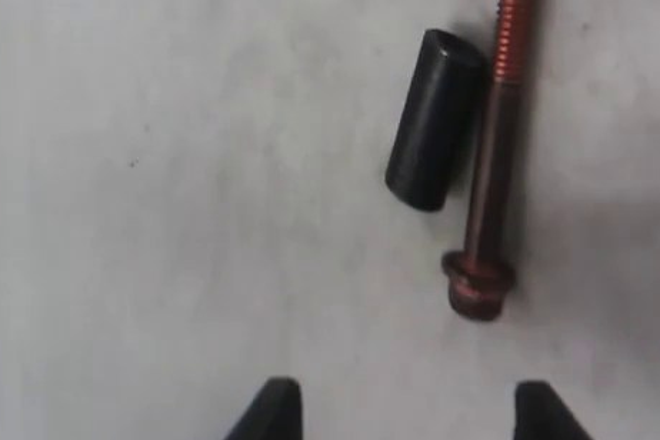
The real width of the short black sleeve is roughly 0.018 meters.
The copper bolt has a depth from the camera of 0.178 meters.
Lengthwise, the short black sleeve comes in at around 0.046 meters.
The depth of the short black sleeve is 0.179 meters.
